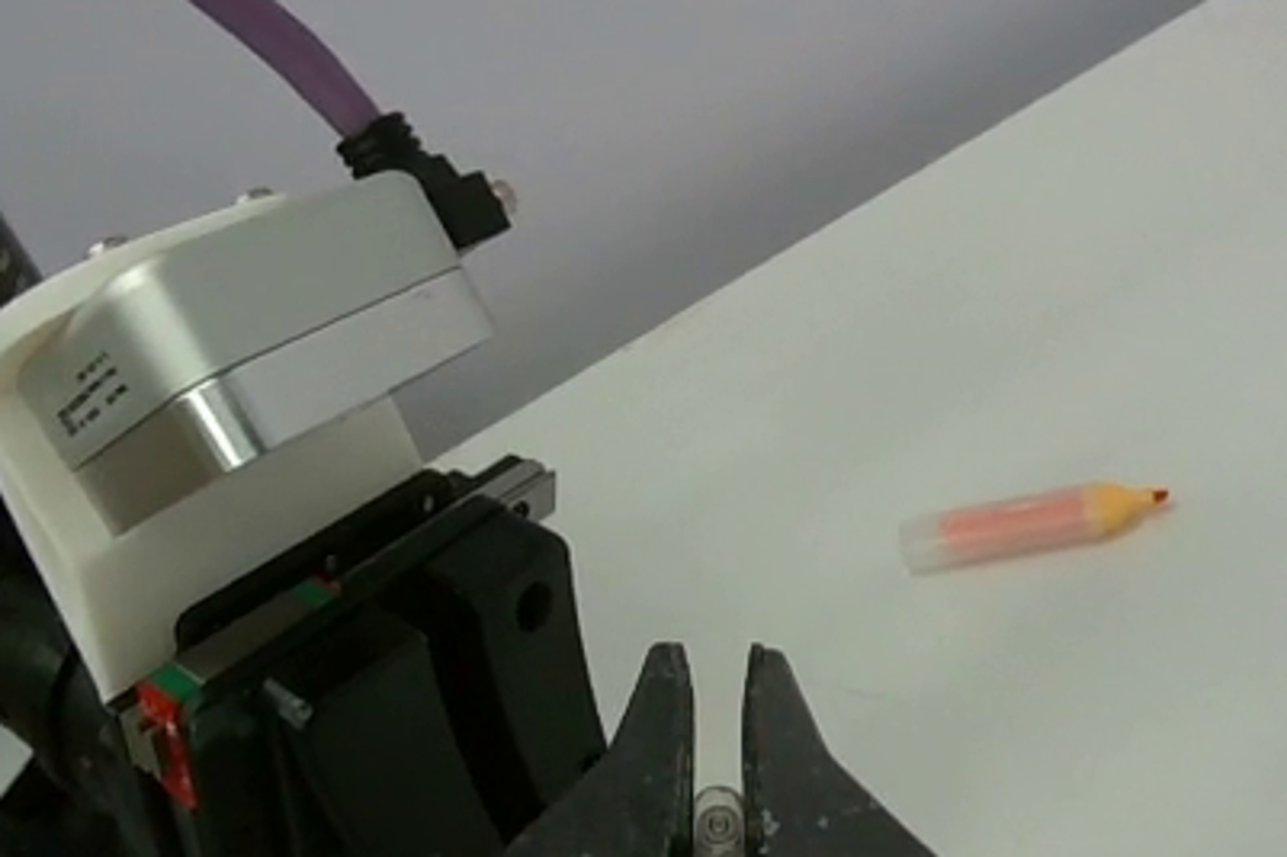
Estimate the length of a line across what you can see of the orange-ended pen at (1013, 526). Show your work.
Real size ≈ 10.2 cm
Edge pixels: (904, 546), (1170, 498)
Size in the image = √((1170 − 904)² + (546 − 498)²) = 270 px
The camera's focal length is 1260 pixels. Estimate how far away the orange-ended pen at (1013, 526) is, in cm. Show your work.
Distance = focal length × real size / size in the image = 1260 × 10.2 / 270 = 47.6 cm
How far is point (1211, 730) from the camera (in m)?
0.409
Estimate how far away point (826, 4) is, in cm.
67.1
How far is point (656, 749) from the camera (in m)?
0.112
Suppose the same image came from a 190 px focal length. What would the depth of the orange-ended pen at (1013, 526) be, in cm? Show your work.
Distance = focal length × real size / size in the image = 190 × 10.2 / 270 = 7.2 cm
